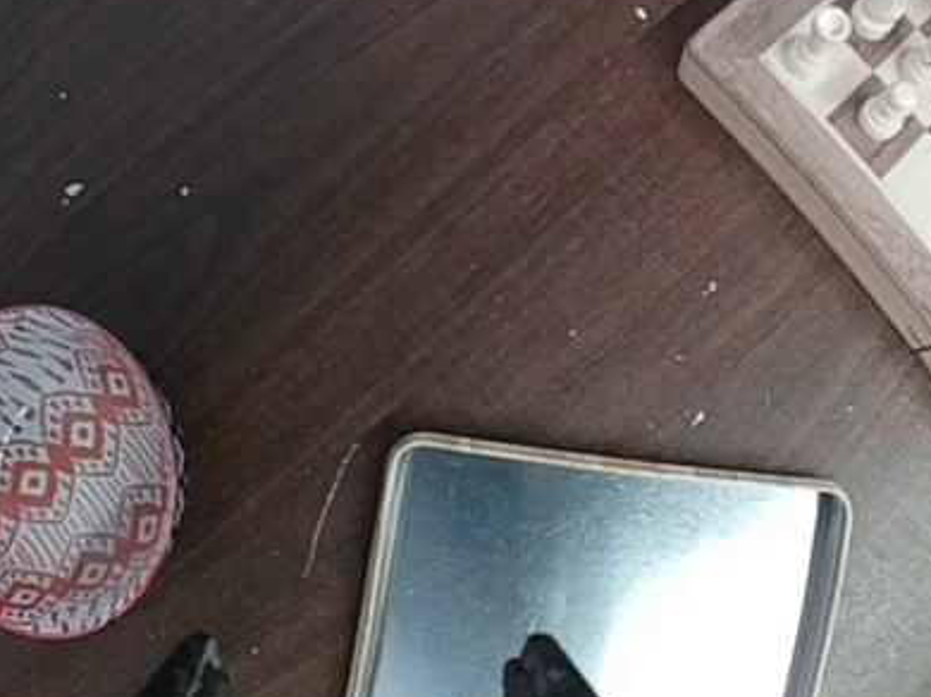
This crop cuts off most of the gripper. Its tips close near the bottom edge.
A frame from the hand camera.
Query: What's the horizontal offset of the pink patterned bowl at column 41, row 447 from the tool tip in this view in centimeters? A rough figure will do. Number only. Use signs: + is right.
Result: -13
Query: how far do I still have to push forward to be even with the pink patterned bowl at column 41, row 447
(in centimeters) A rough figure will do. Number only.
Result: 18
